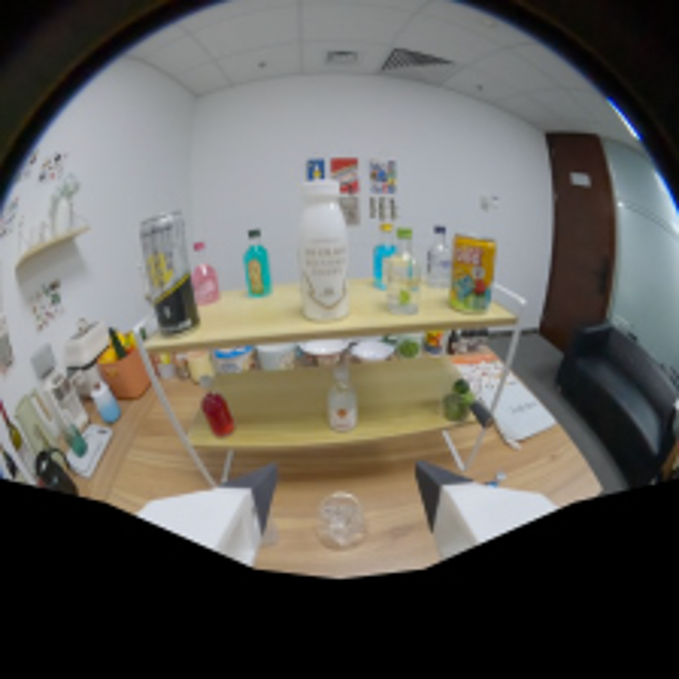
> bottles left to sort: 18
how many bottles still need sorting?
there are 18 bottles left to sort.
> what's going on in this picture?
it's a fisheye view of a room with a wooden table holding a two-level rack of bottles and cans, with gripper jaws at the bottom and a black sofa off to the right.
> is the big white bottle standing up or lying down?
it's standing upright on the top shelf.
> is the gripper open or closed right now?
it's open
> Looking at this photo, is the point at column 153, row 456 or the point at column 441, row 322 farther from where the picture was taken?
The point at column 153, row 456.
